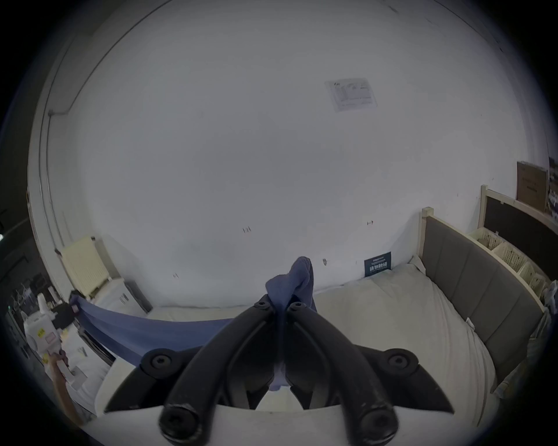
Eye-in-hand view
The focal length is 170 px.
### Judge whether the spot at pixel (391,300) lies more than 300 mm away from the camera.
yes

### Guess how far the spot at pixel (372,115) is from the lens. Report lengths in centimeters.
58.8 cm

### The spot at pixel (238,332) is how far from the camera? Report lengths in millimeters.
64 mm

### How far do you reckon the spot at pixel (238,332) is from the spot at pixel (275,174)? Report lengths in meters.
0.709 m

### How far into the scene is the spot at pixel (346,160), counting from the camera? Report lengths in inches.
26.6 in

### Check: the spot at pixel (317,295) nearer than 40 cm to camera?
no

